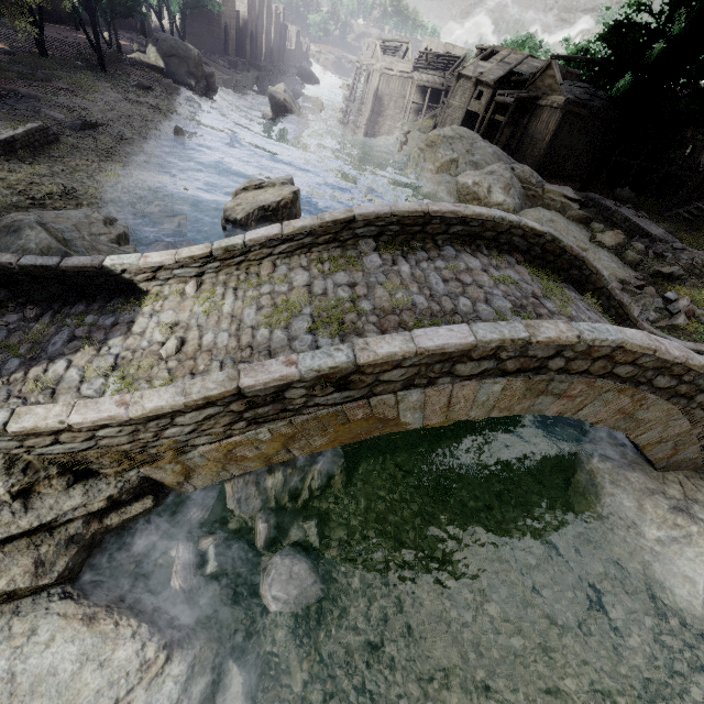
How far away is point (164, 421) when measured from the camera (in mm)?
4559

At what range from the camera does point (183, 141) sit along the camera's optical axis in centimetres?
2077

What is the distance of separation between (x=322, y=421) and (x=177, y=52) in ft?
140

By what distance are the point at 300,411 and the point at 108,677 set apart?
367 centimetres

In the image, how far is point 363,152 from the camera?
3566 cm

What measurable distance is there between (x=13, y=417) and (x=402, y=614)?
21.6ft

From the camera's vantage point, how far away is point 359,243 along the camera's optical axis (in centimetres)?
714

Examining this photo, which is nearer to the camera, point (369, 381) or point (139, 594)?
point (369, 381)

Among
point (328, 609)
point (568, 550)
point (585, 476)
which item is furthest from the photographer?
point (585, 476)

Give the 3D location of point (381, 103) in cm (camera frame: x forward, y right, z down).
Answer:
(5375, 445, -3788)

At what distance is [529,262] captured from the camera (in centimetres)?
808

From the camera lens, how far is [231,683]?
485 cm

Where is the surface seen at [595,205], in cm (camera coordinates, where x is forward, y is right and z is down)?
(2286, 1582, -954)

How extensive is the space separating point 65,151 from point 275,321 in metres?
14.9

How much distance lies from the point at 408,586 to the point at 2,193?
1490 centimetres

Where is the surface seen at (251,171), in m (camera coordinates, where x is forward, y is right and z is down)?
(21.92, -6.27, -11.27)

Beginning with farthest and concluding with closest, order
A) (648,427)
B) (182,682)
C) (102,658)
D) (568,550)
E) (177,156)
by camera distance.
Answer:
1. (177,156)
2. (568,550)
3. (648,427)
4. (182,682)
5. (102,658)

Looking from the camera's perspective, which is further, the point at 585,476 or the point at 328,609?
the point at 585,476

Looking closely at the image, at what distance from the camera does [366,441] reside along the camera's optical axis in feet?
28.5

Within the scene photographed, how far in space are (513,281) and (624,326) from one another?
231 inches

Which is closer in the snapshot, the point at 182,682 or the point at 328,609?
the point at 182,682

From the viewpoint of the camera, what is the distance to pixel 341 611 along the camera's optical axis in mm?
6027

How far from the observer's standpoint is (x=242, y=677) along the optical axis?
4.95m
